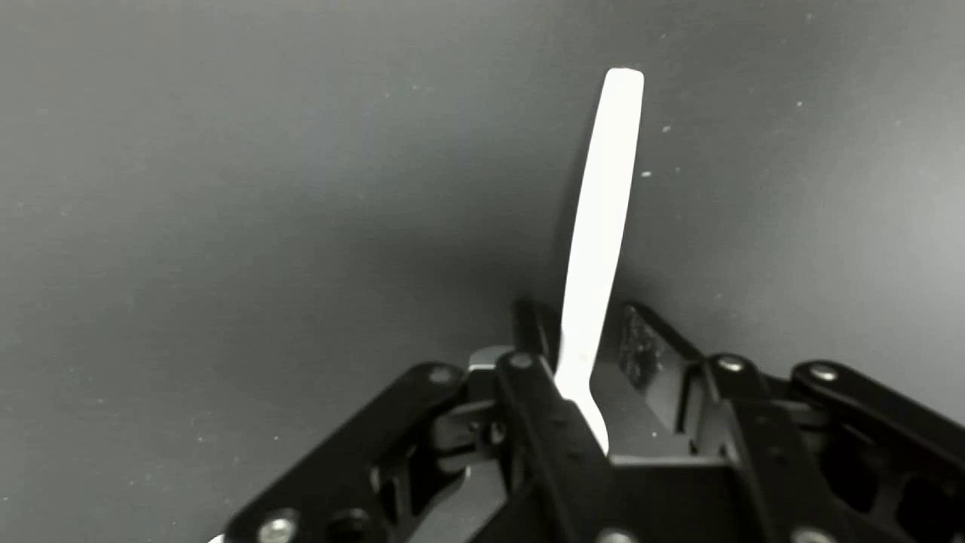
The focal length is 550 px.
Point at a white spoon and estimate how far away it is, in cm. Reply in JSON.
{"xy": [603, 197], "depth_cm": 15.8}
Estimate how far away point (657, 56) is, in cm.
14.9
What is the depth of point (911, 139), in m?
0.151
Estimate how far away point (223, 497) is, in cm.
20.7
